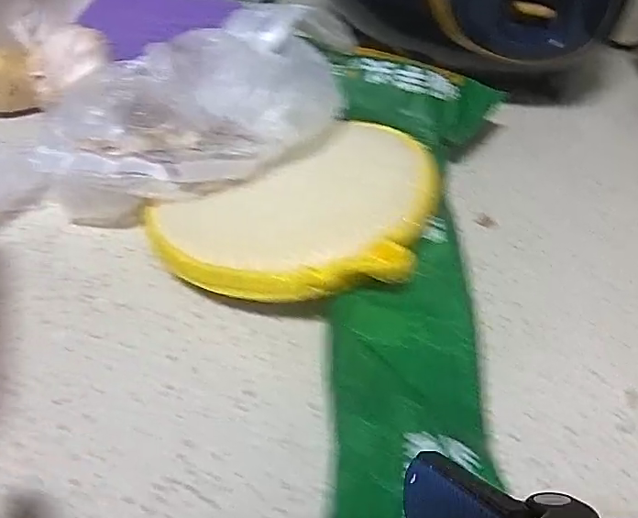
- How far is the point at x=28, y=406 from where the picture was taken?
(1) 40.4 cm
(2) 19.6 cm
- (2)
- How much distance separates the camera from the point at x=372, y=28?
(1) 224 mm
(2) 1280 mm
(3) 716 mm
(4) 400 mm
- (4)
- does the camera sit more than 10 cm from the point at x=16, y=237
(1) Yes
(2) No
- (1)
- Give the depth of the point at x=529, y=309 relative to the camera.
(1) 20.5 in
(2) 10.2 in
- (2)
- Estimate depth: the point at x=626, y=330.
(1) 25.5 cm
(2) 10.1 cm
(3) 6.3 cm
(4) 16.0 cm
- (1)
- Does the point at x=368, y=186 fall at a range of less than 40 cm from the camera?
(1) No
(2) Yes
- (2)
